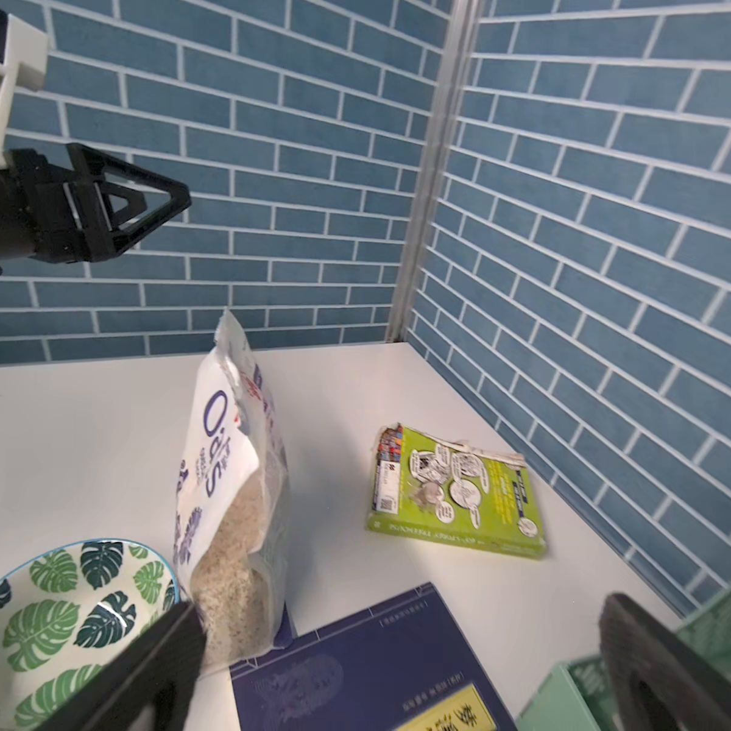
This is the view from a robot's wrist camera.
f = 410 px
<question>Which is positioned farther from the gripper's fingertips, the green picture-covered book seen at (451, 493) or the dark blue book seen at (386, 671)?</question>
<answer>green picture-covered book</answer>
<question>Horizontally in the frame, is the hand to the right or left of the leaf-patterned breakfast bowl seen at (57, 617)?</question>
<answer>right</answer>
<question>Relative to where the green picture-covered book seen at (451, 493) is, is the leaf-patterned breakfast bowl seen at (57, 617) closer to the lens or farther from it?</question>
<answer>closer</answer>
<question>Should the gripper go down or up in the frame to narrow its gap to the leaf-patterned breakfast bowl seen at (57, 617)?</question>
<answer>down</answer>
